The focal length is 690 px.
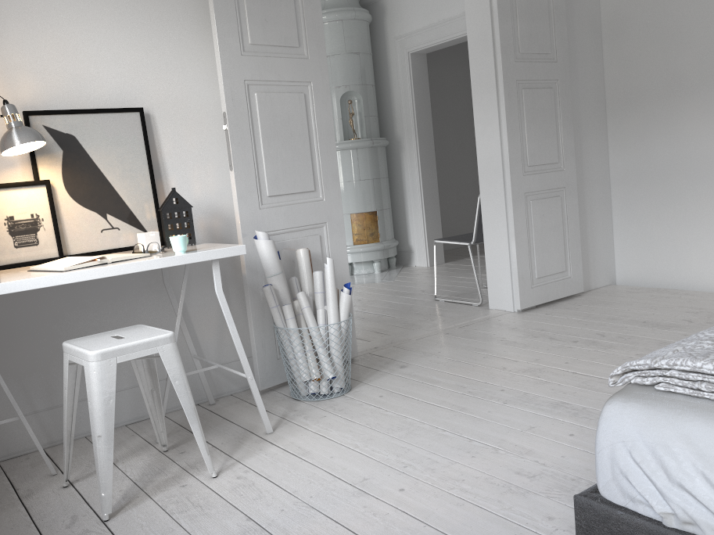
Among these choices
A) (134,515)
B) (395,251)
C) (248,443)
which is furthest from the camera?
(395,251)

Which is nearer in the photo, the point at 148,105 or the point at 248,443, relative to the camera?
the point at 248,443

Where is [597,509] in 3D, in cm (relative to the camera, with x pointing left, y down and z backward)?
(-47, 47, -137)

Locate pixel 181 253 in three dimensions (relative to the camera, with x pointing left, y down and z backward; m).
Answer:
(0.66, -0.05, -2.58)

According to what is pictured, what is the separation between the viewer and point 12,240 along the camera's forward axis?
2.69 metres

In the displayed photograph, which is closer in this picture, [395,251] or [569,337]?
[569,337]

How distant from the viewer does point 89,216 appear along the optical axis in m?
2.90

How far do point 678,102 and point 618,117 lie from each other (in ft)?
1.48

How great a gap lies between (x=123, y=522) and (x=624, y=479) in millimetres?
1554

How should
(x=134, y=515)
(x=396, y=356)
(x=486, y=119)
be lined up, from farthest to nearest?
(x=486, y=119) → (x=396, y=356) → (x=134, y=515)

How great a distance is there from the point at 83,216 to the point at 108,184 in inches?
6.8

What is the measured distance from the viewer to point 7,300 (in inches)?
110

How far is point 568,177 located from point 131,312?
306 centimetres

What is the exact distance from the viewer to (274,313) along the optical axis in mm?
3164

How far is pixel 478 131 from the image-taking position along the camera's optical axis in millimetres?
4583

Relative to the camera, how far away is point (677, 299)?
446 centimetres

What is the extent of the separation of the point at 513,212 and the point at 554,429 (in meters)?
2.13

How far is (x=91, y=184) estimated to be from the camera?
114 inches

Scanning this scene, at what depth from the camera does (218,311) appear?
3349mm

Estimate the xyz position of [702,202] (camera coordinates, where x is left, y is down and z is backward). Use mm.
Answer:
(-2281, -426, -4609)

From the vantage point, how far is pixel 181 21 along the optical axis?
317 centimetres

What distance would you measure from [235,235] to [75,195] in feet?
2.57
